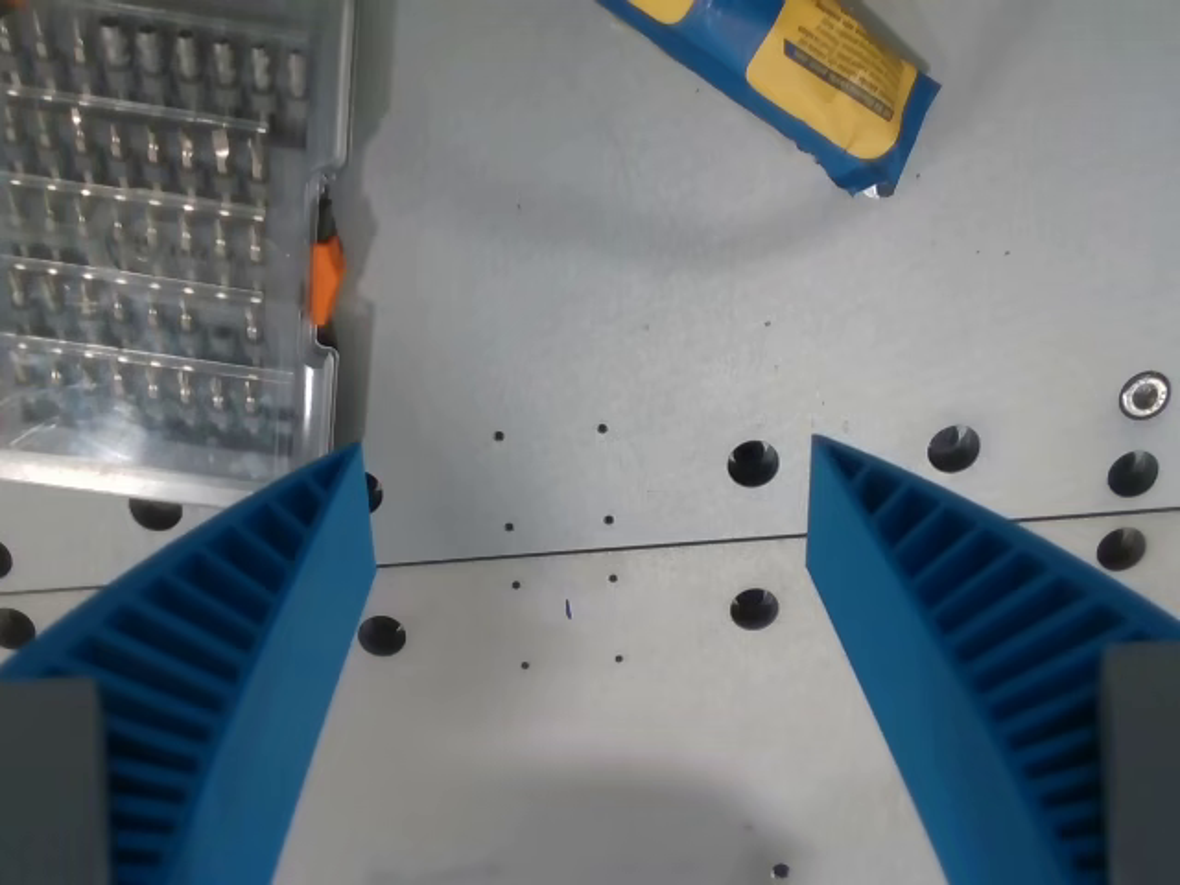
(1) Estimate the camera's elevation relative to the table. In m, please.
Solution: 0.355 m
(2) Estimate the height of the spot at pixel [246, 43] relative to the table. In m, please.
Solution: 0.019 m
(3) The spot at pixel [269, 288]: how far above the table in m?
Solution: 0.020 m
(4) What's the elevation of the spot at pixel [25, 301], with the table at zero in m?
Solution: 0.021 m
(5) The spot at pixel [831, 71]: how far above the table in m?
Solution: 0.027 m
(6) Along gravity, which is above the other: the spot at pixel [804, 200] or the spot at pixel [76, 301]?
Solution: the spot at pixel [76, 301]
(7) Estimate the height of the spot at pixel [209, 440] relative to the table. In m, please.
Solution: 0.019 m
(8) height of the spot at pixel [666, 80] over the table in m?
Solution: 0.000 m
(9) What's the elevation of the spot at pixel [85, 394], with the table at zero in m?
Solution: 0.019 m
